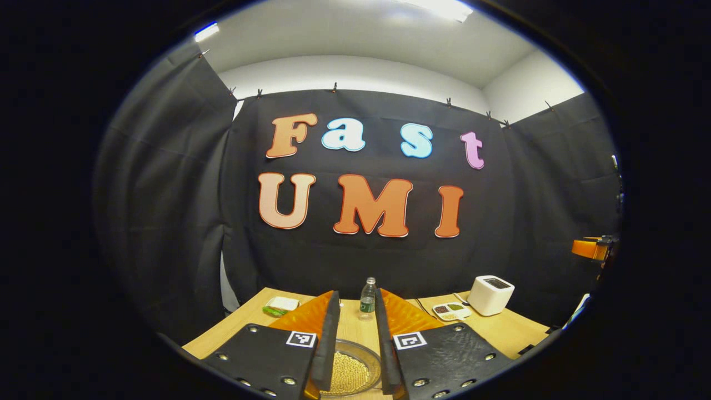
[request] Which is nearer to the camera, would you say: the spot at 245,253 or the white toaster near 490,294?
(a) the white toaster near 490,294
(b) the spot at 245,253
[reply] a
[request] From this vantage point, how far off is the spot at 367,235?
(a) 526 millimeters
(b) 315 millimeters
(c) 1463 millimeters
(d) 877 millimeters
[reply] d
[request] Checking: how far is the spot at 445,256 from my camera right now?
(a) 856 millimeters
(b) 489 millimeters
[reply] a
